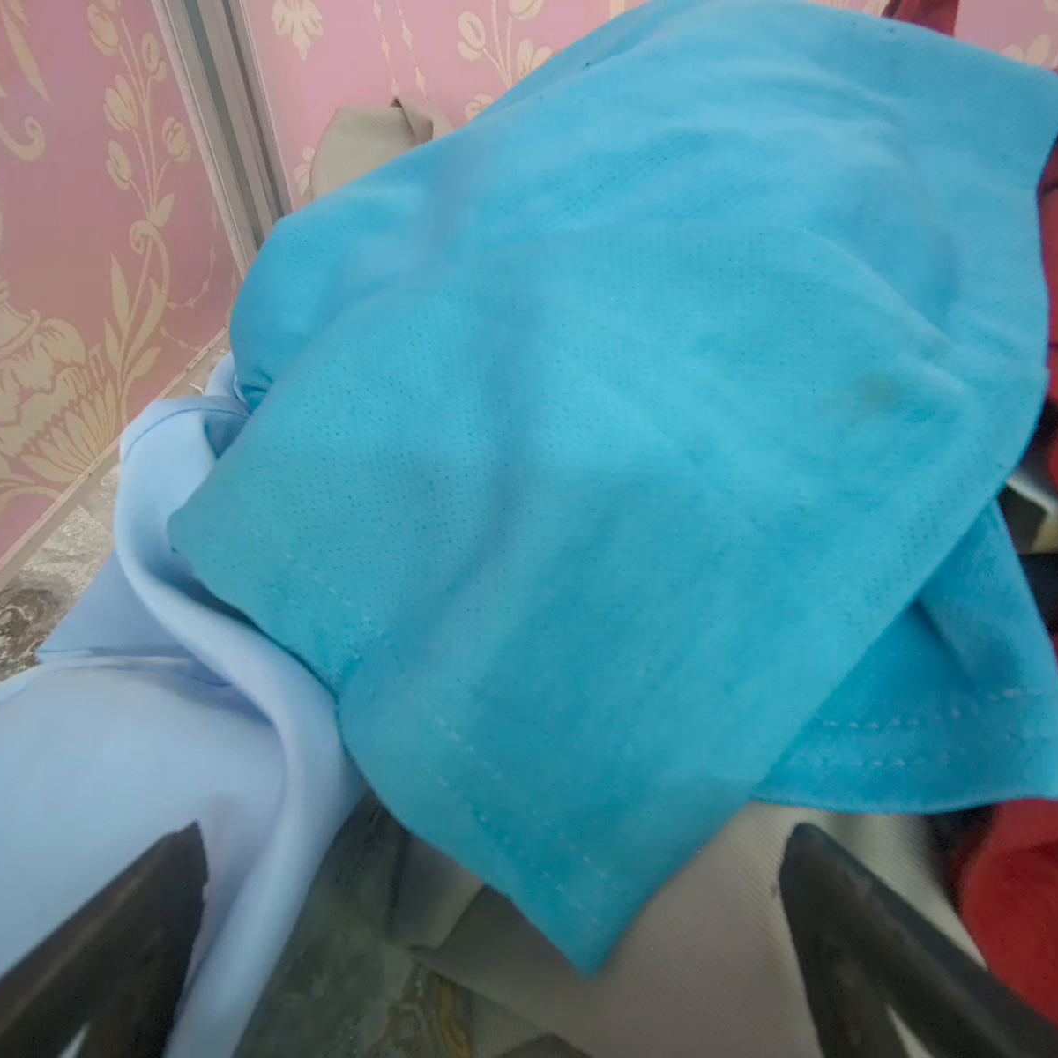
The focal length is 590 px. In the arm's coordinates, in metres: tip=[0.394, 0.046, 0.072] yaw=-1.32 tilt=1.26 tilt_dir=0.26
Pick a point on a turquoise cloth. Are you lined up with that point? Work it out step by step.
Turquoise cloth: pixel (642, 358)
Going straight down, the gripper lands at: (488, 879)
Offset right in the picture ~ 0.031 m
Offset up in the picture ~ 0.068 m
Picture right, in the arm's axes = (cos(yaw), sin(yaw)) = (cos(-1.32), sin(-1.32)) = (0.248, -0.969)
Picture up, in the arm's axes = (-sin(yaw), cos(yaw)) = (0.969, 0.248)
Move = offset right * picture right + offset up * picture up = 0.031 * (0.248, -0.969) + 0.068 * (0.969, 0.248) = (0.074, -0.013) m
Goal = tip + move = (0.394, 0.046) + (0.074, -0.013) = (0.468, 0.033) m
Length of the move = sqrt(0.074**2 + (-0.013)**2) = 0.075 m
Lined up (within 0.02 m)? 0.075 >= 0.02, so no
